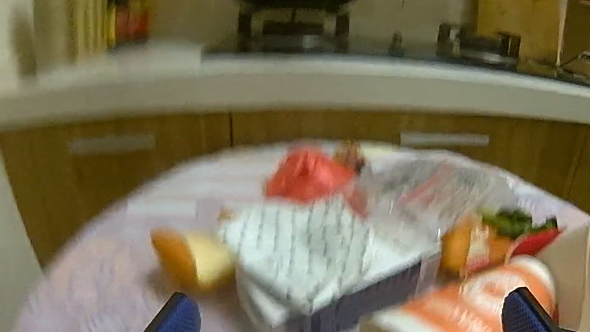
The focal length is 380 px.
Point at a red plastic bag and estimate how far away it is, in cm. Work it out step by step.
Pixel: (309, 175)
Edge pixels: (276, 170), (348, 182)
Size in pixels = sqrt((348 - 276)**2 + (182 - 170)**2) = 73 px
Actual size ~ 5.8 cm
Distance from the camera = focal length * actual size / size in pixels = 380 * 5.8 / 73 = 30.2 cm
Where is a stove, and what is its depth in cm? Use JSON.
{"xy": [312, 33], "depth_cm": 69.3}
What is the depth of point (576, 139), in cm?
59.3
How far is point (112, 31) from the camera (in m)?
0.64
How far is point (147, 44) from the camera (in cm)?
75.3
